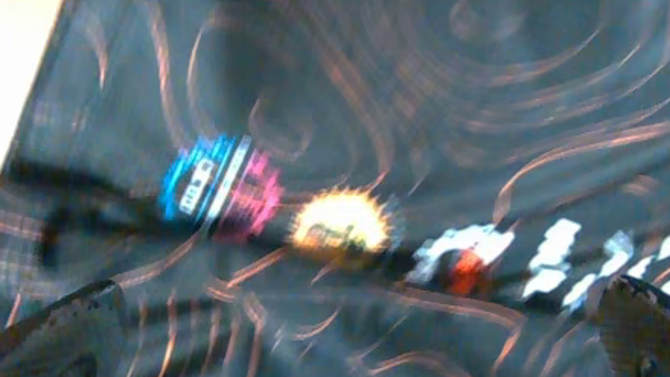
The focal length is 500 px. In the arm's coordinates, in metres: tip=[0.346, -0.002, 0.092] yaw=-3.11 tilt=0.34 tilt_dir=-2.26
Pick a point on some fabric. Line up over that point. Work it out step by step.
Fabric: pixel (440, 85)
Going straight down, the gripper lands at: (302, 162)
Gap right in the picture ≈ 0.056 m
Gap up in the picture ≈ 0.029 m
Picture right, in the arm's axes = (cos(yaw), sin(yaw)) = (cos(-3.11), sin(-3.11)) = (-1.000, -0.032)
Picture up, in the arm's axes = (-sin(yaw), cos(yaw)) = (0.032, -1.000)
Move = gap right × picture right + gap up × picture up = 0.056 × (-1.000, -0.032) + 0.029 × (0.032, -1.000) = (-0.055, -0.031) m
New position = tip + move = (0.346, -0.002) + (-0.055, -0.031) = (0.291, -0.033) m
Length of the move = √((-0.055)² + (-0.031)²) = 0.063 m
Lined up already (within 0.02 m)? 0.063 ≥ 0.02, so no
